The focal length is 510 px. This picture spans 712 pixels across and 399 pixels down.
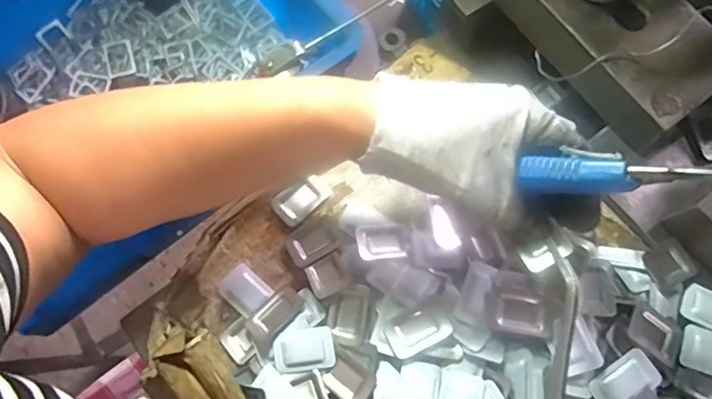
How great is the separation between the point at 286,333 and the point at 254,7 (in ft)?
1.628

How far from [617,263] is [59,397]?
1.076 feet

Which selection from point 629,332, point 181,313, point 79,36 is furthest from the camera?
point 79,36

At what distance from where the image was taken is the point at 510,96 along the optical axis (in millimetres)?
261

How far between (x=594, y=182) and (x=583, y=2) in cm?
16.6

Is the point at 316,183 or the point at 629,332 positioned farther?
the point at 316,183

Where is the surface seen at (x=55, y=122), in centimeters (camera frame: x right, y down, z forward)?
(-16.4, -4.2, 27.9)

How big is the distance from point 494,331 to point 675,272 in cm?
12.9

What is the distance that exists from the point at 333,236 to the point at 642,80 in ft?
0.759

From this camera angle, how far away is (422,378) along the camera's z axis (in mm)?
324

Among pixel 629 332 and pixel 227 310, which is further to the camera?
pixel 227 310

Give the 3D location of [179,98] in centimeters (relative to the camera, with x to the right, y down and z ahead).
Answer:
(-9.5, -5.5, 27.7)

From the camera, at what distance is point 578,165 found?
24.8 centimetres

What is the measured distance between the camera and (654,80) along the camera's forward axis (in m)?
0.333

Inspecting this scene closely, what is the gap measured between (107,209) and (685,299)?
0.363 m

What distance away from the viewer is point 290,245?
14.40 inches

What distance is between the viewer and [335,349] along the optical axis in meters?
0.340

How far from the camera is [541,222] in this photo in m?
0.284

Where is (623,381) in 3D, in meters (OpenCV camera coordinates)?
(0.160, 0.109, 0.307)

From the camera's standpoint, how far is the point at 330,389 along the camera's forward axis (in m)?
0.330

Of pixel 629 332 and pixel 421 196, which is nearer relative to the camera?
pixel 629 332

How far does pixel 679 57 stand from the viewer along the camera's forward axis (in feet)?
1.116

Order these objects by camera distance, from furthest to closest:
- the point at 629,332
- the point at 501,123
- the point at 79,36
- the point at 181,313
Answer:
the point at 79,36 > the point at 181,313 > the point at 629,332 > the point at 501,123
